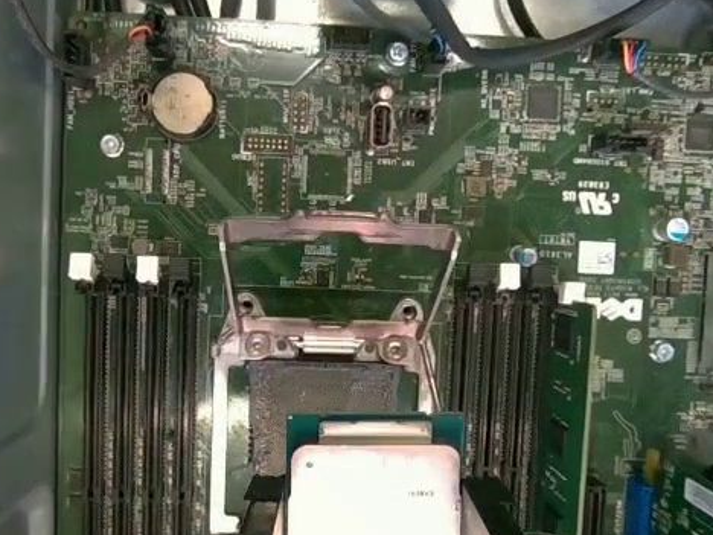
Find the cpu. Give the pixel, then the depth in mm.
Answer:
[375,526], 143 mm

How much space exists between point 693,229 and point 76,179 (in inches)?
8.59

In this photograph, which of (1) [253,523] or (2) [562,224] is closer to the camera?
(1) [253,523]

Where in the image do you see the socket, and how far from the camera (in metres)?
(310, 397), 0.206 metres

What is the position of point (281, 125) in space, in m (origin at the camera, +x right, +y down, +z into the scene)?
(-0.026, -0.049, 0.206)

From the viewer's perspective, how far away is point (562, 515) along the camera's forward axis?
196 mm

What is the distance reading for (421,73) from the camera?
210 mm

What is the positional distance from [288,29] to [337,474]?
0.476 feet

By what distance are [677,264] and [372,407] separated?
0.119 m

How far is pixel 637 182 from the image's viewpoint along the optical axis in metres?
0.217

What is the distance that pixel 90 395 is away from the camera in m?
0.203

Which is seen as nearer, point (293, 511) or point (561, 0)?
point (293, 511)

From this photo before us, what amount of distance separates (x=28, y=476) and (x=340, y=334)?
4.34 inches

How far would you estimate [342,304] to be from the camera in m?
0.210

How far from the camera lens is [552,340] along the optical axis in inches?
8.18

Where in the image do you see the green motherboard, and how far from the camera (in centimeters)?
[355, 124], 20.8 centimeters

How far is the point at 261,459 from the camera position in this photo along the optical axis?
20.6 centimetres

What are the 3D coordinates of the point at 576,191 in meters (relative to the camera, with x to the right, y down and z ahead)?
(0.078, -0.027, 0.216)

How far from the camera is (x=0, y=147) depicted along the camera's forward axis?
166 mm

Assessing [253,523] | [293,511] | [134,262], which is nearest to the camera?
[253,523]
